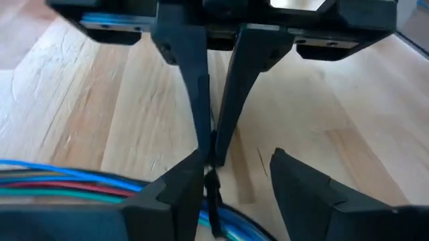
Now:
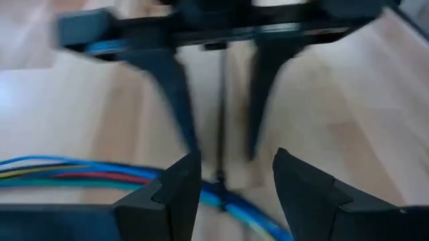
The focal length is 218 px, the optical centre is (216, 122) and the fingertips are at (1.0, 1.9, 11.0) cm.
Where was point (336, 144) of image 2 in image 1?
[335, 150]
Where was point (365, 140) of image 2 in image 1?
[366, 147]
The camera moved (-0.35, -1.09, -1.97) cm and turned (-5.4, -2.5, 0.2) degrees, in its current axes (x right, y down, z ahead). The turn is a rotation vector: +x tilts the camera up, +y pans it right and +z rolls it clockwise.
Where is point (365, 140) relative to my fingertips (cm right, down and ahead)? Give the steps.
Match in image 1: (366, 147)
Lens distortion: small
Without the rotation = (366, 147) rotated by (5.4, 2.5, -0.2) degrees = (379, 126)
Disparity in x = 379 - 365 = 14 px
Pixels from centre = 379 - 216 = 163 px
Depth = (focal length × move right - pixels from centre × move ahead) / disparity = (218 × (-0.35) - 163 × (-1.97)) / 14 = (-76.3 - (-321.11)) / 14 = 244.81 / 14 = 17.5 cm
Right of the camera ≈ 12.2 cm
Down from the camera ≈ 1.5 cm
From the fingertips = (right, down, depth) - fingertips = (12.2, 1.5, 17.5) - (1.0, 1.9, 11.0) = (11.2, -0.4, 6.5) cm
Is that point where the fingertips would close? no
